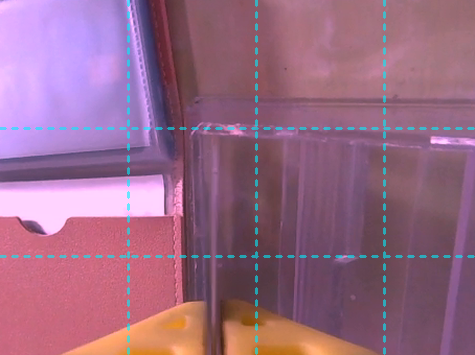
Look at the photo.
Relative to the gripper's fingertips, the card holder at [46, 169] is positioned 5.7cm left, 1.0cm up and 5.8cm forward.
